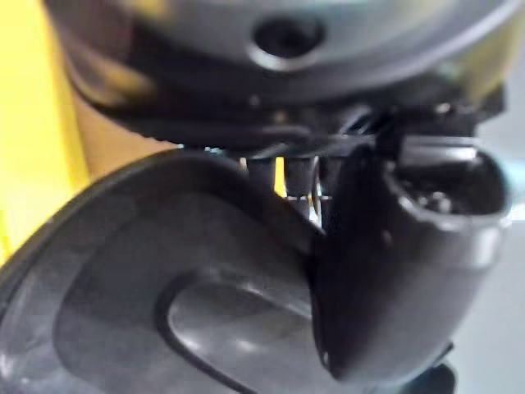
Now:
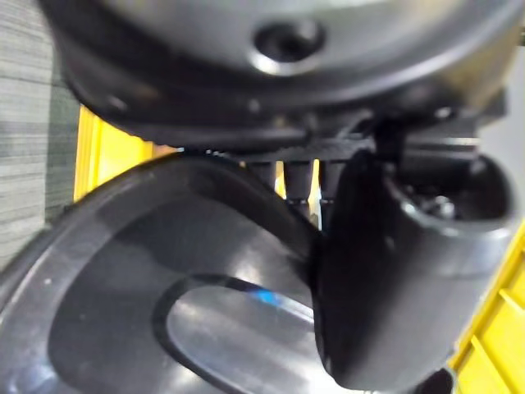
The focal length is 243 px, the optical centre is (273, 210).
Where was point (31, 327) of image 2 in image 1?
moved
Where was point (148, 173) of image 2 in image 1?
moved
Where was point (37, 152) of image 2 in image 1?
out of view
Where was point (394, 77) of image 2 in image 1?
moved
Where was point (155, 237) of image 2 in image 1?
moved
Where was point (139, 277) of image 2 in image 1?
moved
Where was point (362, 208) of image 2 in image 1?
on the gripper
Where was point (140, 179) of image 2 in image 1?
moved
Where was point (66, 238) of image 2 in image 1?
moved
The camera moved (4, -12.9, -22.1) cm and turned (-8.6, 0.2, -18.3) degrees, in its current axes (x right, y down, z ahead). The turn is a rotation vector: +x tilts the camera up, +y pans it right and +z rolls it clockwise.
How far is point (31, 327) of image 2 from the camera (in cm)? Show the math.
Same point in image 1: it moved, so can't triangulate
Depth by eye ≈ 7.9 cm
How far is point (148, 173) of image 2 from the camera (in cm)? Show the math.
Same point in image 1: it moved, so can't triangulate
Depth by eye ≈ 7.5 cm
